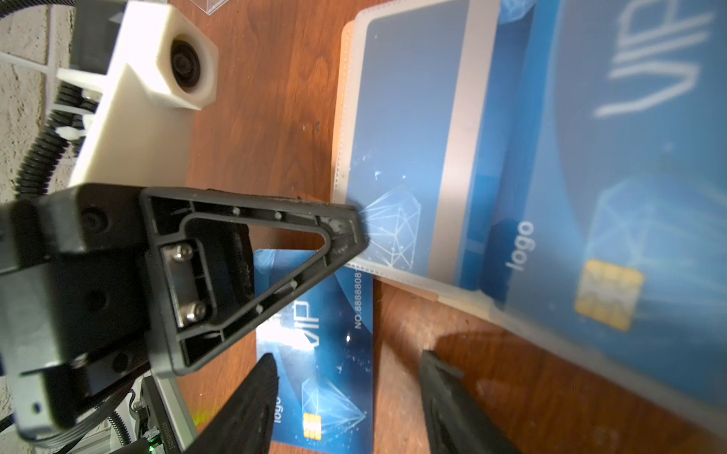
Along the camera's viewing axis, the sleeves @ <409, 129> is 8.8 cm out.
Relative to the camera, the loose blue credit card @ <330, 353> sits at a depth of 11.3 cm.
In this image, the depth of pixel <139, 225> is roughly 9.8 cm.
Between the loose blue credit card @ <330, 353> and the sleeves @ <409, 129>, the distance is 9.2 cm.
The distance from pixel <139, 225> to pixel <275, 148> is 8.5 cm.
Of pixel <275, 148> and pixel <105, 126>, the shallower in depth is pixel <105, 126>.
The camera's distance to pixel <358, 148> is greater than its distance to pixel <476, 153> by 2.8 cm.
From the lens, pixel <402, 168> is about 8.9 cm away.
